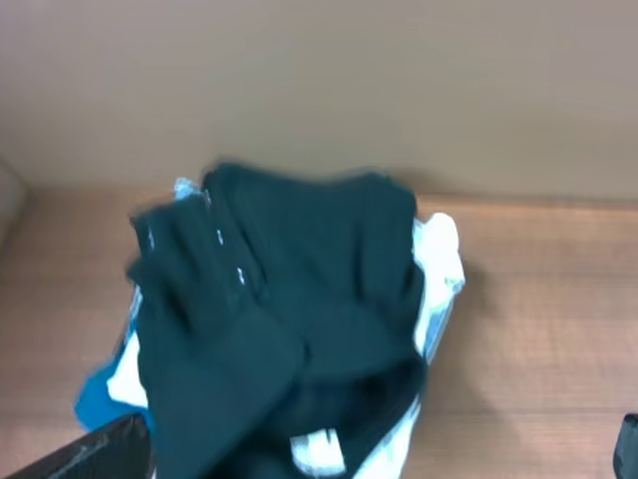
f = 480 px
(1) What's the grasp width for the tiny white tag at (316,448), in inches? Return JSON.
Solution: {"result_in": 1.1}
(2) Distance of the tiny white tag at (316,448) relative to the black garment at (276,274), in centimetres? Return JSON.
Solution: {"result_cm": 11.4}
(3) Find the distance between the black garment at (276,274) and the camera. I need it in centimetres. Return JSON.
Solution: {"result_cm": 31.9}
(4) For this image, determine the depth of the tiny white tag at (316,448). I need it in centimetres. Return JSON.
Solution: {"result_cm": 29.8}
